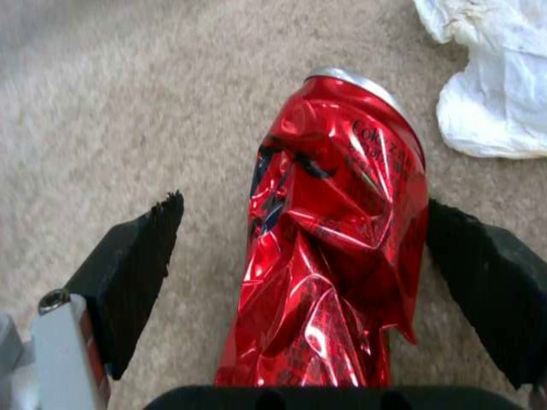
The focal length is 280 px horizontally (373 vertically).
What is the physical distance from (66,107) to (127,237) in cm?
14.4

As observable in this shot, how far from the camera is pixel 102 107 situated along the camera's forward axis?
0.580 ft

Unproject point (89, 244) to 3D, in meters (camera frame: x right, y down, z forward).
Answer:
(-0.101, 0.016, 0.149)

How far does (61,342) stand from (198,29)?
0.17 m

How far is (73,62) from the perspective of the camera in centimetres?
19.4

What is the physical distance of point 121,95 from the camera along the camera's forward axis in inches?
6.95

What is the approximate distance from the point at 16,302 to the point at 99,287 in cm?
12.2

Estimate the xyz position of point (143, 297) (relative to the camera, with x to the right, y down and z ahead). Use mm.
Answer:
(-44, 23, 92)

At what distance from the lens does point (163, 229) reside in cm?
11.0

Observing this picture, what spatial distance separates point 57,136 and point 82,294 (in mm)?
150

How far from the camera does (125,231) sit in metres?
0.09

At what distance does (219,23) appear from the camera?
0.604 ft

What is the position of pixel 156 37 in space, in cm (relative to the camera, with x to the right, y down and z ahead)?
(-8.1, -8.5, 18.7)

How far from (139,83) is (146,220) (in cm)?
11.0

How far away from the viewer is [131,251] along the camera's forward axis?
85mm

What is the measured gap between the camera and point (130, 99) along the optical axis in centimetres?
17.4

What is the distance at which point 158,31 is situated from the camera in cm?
18.8

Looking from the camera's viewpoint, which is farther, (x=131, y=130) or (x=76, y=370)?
(x=131, y=130)
